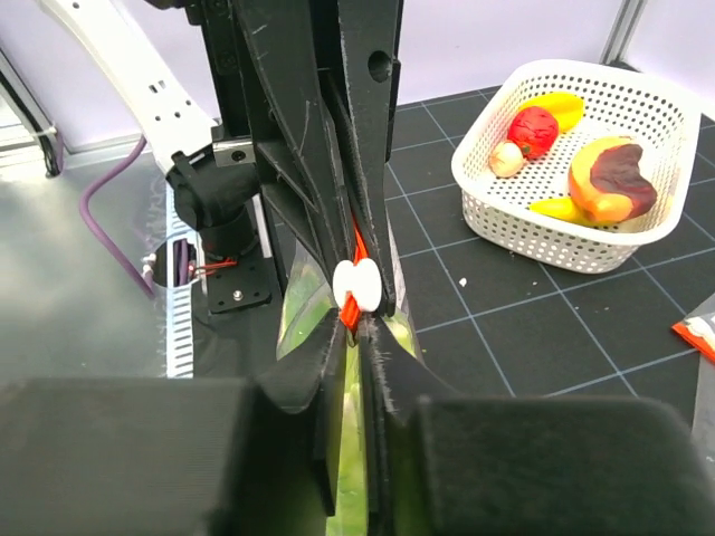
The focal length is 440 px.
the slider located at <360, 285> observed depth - 139 mm
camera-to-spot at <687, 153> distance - 491 mm
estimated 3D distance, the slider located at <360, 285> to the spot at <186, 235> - 486 mm
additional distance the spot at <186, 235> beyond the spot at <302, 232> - 392 mm
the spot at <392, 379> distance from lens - 87 mm
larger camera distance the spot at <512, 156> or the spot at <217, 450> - the spot at <512, 156>
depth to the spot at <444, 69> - 762 mm
